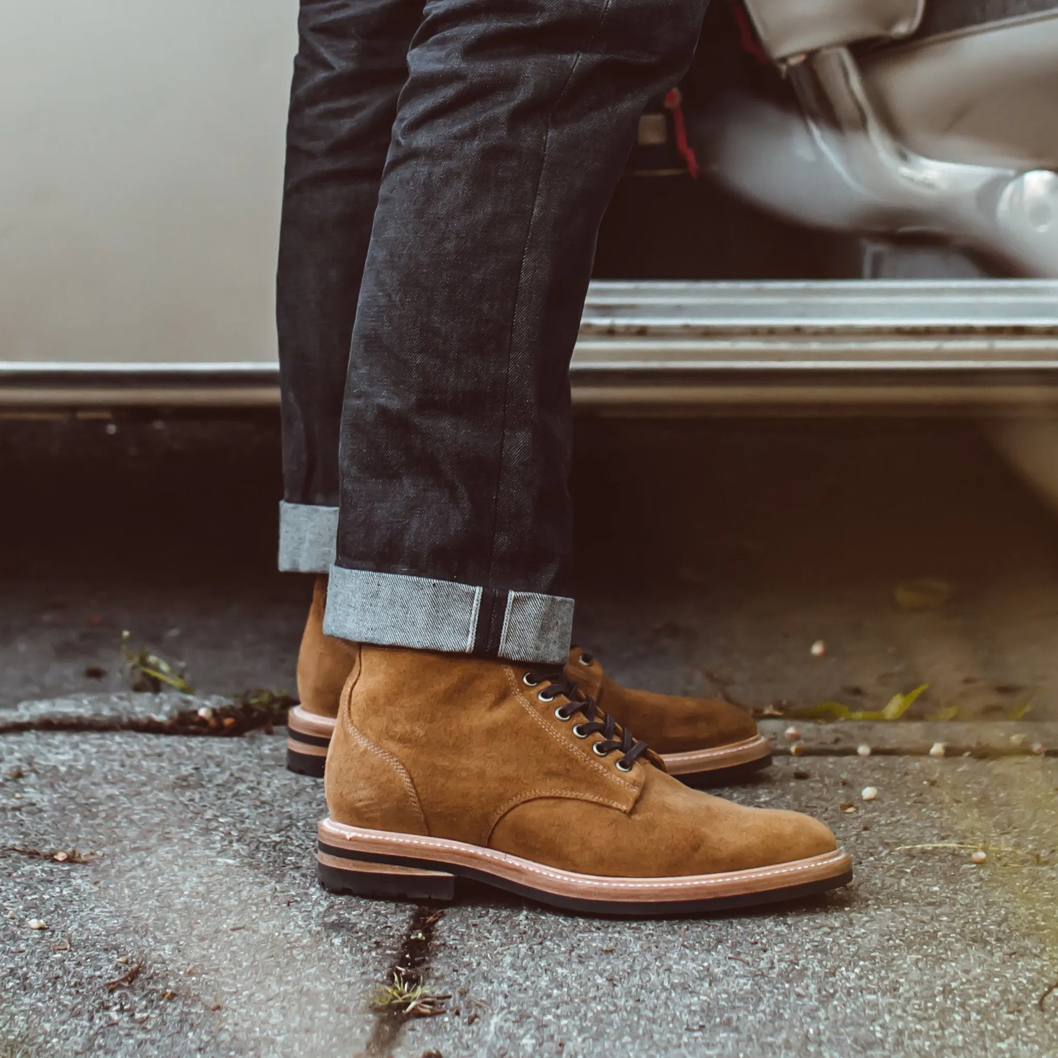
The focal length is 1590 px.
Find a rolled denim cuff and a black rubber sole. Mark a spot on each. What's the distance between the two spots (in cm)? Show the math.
Rolled denim cuff: at (447, 617), depth ≈ 88.1 cm
Black rubber sole: at (528, 892), depth ≈ 90.6 cm
Gap in the image plane ≈ 16.5 cm
Depth gap = 90.6 − 88.1 = 2.5 cm
Distance = √(gap in the image plane² + depth gap²) = √(16.5² + 2.5²) = 16.7 cm
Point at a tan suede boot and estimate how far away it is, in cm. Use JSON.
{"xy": [534, 802], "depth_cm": 90.3}
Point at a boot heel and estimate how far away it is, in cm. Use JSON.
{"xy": [383, 879], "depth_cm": 91.8}
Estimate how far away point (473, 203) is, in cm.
85.1
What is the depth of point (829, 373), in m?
1.222
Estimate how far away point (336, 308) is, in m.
1.057
